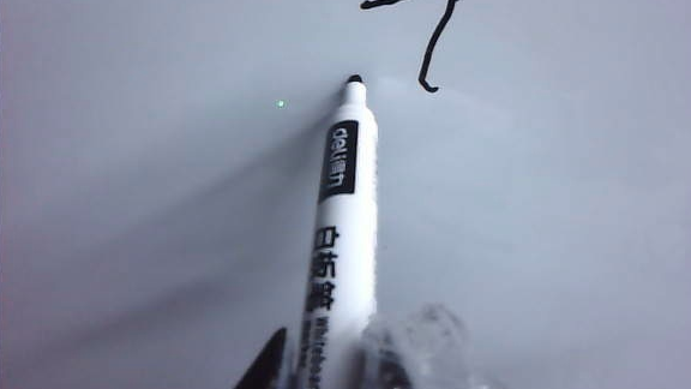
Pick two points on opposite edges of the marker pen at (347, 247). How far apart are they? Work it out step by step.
Physical size ~ 1.3 cm
Edge pixels: (313, 243), (375, 251)
Size in pixels = sqrt((375 - 313)**2 + (251 - 243)**2) = 63 px
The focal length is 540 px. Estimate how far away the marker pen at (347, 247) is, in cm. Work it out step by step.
Distance = focal length * physical size / size in pixels = 540 * 1.3 / 63 = 11.1 cm
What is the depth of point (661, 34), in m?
0.14
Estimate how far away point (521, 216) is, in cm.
16.7
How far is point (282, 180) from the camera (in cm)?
19.1
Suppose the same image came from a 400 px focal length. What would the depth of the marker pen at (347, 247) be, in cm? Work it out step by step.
Distance = focal length * physical size / size in pixels = 400 * 1.3 / 63 = 8.3 cm
